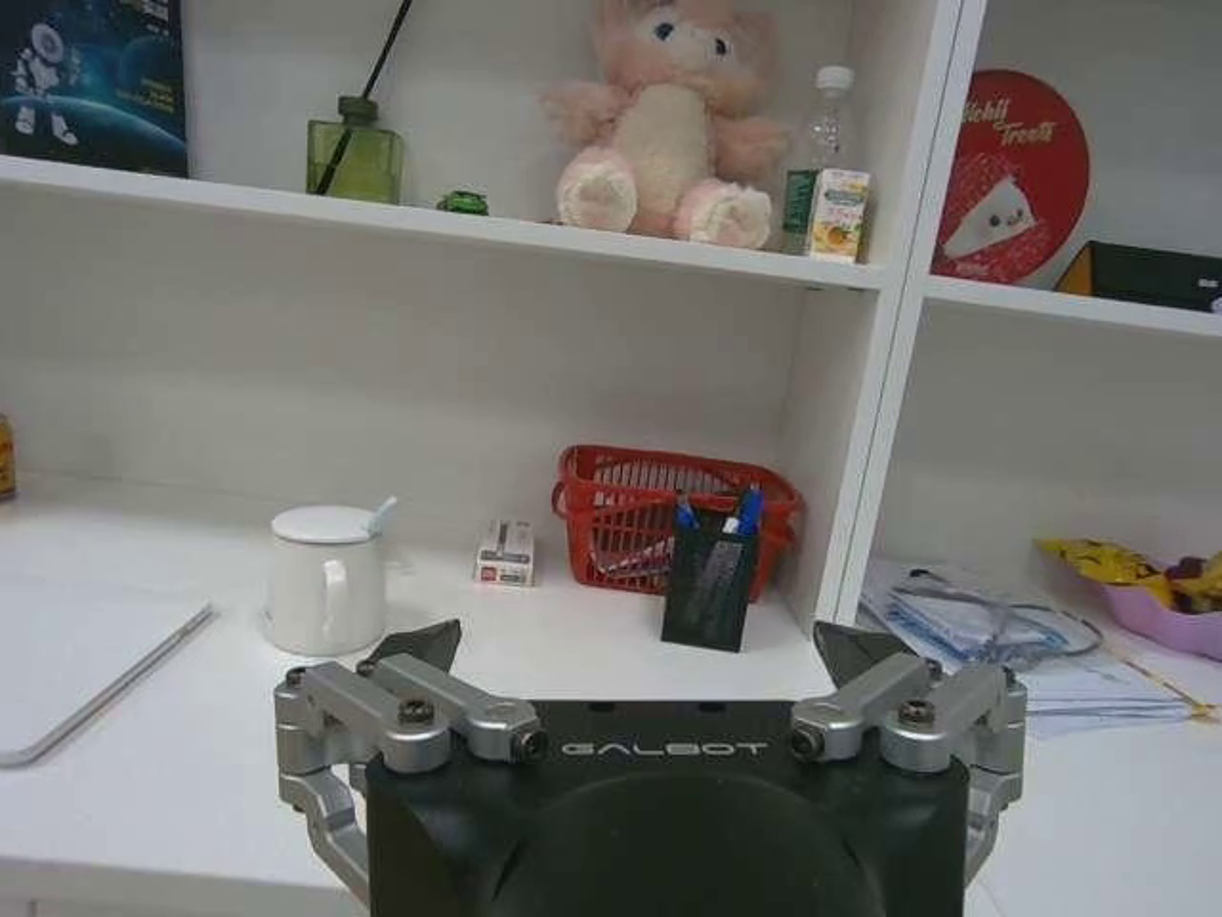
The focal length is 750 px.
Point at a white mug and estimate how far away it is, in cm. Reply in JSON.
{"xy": [323, 579], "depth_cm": 55.8}
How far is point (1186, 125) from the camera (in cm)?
82.8
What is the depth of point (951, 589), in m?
0.761
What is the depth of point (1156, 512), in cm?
93.4
